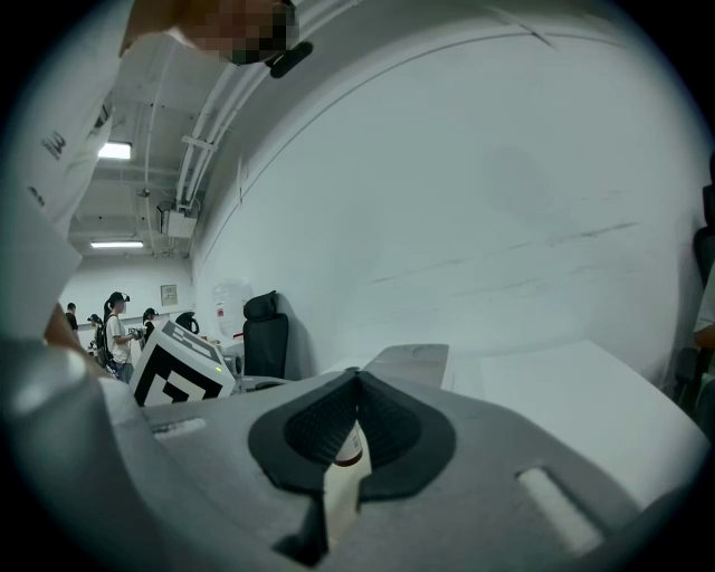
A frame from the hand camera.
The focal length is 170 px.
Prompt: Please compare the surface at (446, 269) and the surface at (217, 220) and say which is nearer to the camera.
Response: It looks like the surface at (446, 269) is nearer.

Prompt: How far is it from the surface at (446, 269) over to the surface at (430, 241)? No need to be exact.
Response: ~0.10 m

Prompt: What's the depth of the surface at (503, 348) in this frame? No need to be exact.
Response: About 0.41 m from the camera.

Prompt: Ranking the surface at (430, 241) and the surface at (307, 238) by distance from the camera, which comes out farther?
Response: The surface at (307, 238) is the more distant one.

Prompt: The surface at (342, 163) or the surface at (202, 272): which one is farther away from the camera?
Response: The farther one is the surface at (202, 272).

